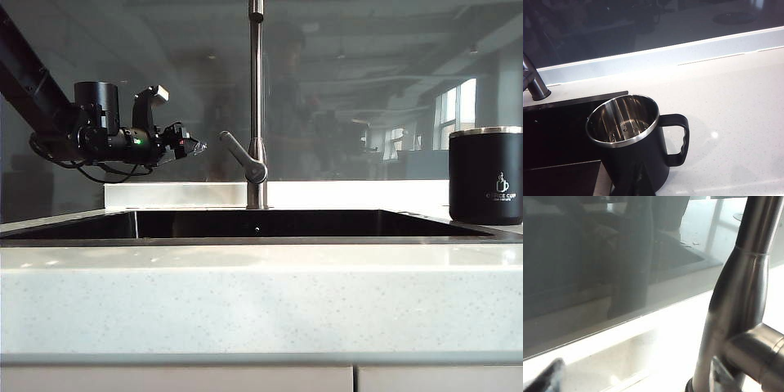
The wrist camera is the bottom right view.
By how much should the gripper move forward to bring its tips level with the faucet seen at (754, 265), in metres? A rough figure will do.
~0.09 metres

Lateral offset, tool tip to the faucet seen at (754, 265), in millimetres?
69 millimetres right

